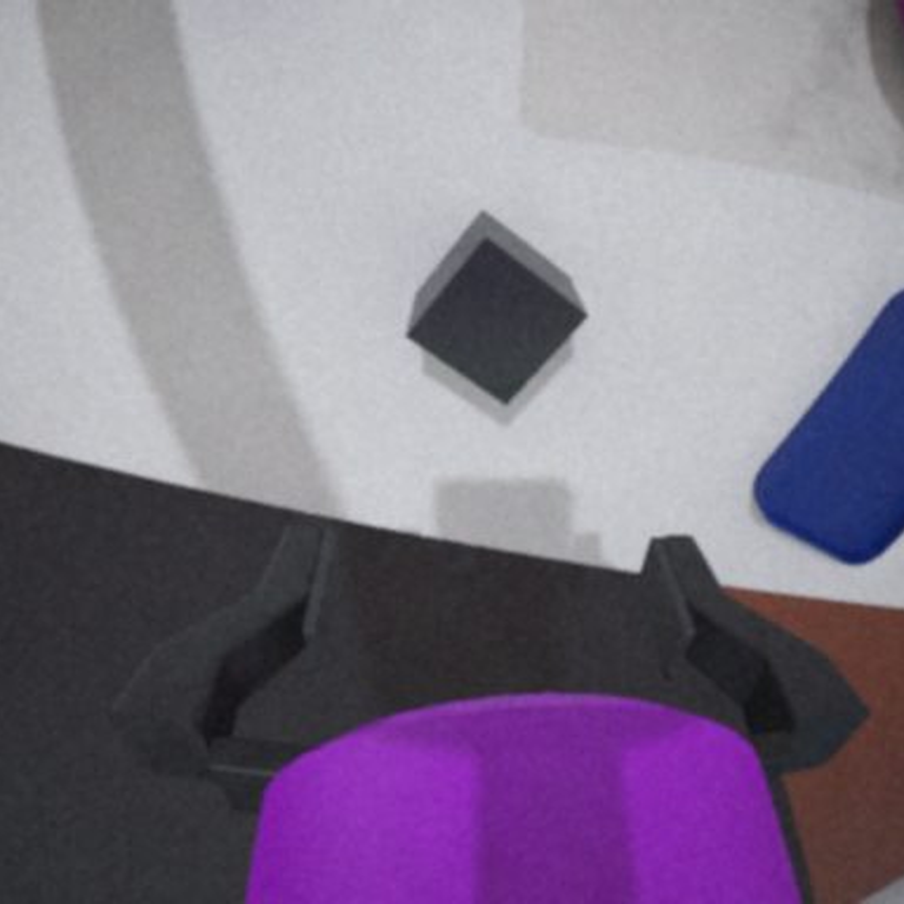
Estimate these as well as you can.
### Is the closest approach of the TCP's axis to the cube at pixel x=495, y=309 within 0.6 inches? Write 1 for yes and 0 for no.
0

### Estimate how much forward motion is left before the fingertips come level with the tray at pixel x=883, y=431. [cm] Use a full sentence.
Ignoring sideways offset, the tray at pixel x=883, y=431 is ahead of the fingertips along the tool axis by 11.1 centimeters.

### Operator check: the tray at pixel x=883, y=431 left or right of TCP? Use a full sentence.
In the photo, the tray at pixel x=883, y=431 is found to the right of the gripper.

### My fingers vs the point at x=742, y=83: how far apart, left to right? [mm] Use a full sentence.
To line the gripper up with the point at x=742, y=83, it needs to move 93 millimeters right.

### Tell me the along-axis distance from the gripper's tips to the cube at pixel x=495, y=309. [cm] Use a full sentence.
The approach-axis offset between the TCP and the cube at pixel x=495, y=309 is 8.0 centimeters.

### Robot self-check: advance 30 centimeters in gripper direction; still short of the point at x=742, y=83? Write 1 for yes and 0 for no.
0

